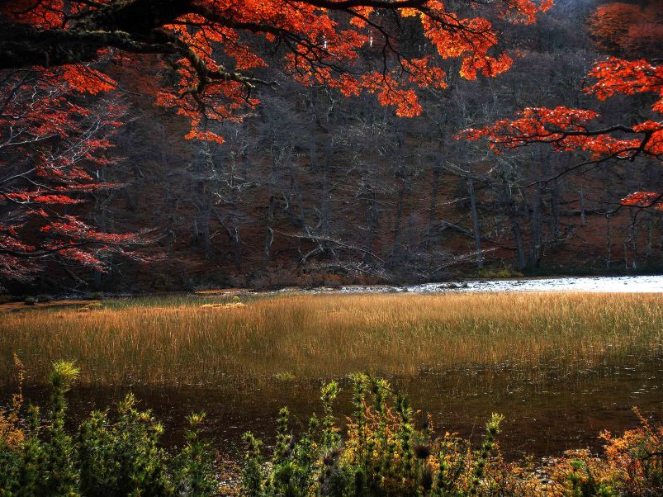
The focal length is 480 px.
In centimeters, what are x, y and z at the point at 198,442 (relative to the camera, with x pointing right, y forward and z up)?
(-77, 279, -113)

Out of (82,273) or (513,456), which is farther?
(82,273)

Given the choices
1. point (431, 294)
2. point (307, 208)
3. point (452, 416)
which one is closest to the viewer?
point (452, 416)

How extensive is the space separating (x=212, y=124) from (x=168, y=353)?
2442 cm

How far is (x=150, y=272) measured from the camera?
1138 inches

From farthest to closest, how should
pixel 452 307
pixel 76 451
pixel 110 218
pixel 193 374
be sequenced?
pixel 110 218
pixel 452 307
pixel 193 374
pixel 76 451

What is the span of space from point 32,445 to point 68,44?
13.9 feet

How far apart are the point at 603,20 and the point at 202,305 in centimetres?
4229

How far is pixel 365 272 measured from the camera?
97.6 feet

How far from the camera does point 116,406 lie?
6.16 metres

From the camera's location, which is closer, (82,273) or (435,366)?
(435,366)

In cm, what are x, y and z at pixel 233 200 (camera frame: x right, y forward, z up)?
(-624, 3062, 307)

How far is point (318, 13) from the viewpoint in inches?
711

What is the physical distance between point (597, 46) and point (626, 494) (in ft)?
154

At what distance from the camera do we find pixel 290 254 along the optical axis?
3296 centimetres

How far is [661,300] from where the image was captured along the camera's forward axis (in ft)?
49.1

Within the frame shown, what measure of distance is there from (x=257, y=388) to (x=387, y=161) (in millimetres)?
30915

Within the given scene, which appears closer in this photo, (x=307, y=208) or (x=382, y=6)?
(x=382, y=6)

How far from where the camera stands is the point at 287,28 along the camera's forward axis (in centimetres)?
834

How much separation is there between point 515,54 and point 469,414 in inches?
1464

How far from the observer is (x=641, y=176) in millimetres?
33275

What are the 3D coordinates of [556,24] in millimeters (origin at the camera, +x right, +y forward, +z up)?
(20392, 43564, 20347)

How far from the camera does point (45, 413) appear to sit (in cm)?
596
